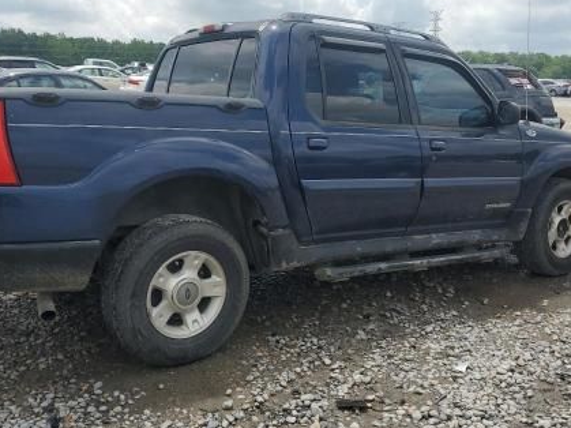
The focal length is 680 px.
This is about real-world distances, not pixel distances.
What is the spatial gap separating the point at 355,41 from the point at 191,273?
196 centimetres

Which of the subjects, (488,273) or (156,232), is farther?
(488,273)

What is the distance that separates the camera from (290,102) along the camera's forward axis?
408 centimetres

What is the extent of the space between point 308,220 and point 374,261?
89cm

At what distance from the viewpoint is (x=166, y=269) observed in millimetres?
3613

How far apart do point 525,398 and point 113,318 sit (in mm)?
2201

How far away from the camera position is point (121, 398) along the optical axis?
3.42 metres

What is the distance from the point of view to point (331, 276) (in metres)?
4.22

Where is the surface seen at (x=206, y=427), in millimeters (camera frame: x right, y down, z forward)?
(-375, 1007, 3209)

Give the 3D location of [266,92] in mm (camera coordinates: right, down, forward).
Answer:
(-115, -734, 4047)

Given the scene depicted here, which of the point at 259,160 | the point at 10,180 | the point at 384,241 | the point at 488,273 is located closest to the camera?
the point at 10,180

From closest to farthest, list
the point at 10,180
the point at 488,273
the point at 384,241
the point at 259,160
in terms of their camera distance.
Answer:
the point at 10,180
the point at 259,160
the point at 384,241
the point at 488,273

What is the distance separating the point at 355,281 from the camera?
5.32 m

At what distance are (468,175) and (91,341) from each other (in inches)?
112

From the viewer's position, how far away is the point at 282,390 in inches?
142

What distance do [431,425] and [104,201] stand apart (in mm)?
1950

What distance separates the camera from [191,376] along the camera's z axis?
3.67 metres

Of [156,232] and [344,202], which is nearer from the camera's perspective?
[156,232]

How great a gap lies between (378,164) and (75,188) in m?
1.99

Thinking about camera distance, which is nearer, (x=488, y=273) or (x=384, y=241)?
(x=384, y=241)

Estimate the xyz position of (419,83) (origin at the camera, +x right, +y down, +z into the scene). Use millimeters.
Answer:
(942, -921, 4803)

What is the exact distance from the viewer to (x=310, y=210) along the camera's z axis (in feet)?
13.5

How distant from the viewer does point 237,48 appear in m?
4.41
